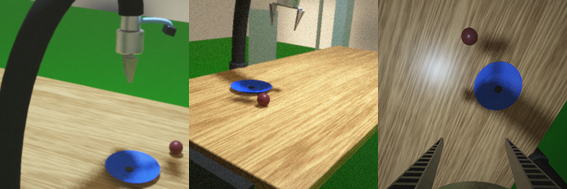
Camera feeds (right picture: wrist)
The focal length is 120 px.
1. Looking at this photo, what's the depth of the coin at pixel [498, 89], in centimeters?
37.8 centimeters
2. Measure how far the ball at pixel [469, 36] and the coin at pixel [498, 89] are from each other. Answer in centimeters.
17.9 centimeters
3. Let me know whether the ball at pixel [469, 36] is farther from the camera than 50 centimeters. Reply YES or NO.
NO
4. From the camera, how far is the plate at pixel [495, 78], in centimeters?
37.0 centimeters
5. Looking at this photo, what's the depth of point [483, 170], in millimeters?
471 millimeters
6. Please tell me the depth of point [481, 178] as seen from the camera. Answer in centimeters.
48.0 centimeters
